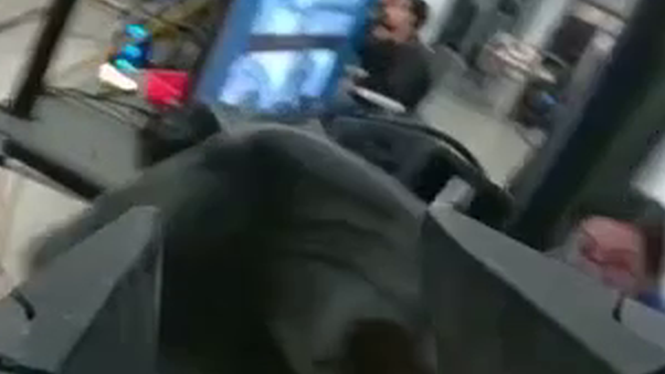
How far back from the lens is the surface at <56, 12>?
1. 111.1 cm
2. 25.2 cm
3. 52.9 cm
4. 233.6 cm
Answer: 1
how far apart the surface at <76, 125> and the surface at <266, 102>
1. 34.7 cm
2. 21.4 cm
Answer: 1
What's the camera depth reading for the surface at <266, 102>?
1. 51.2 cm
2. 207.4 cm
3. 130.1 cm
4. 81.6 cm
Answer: 3
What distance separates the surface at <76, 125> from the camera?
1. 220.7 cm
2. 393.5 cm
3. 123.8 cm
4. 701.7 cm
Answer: 3
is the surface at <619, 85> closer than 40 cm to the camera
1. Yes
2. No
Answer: 2
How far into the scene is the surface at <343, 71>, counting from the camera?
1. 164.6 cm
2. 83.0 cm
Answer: 1
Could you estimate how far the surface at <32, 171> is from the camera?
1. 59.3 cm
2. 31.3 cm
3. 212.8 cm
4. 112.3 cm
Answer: 4
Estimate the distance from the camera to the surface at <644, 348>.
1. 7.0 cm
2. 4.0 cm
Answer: 1
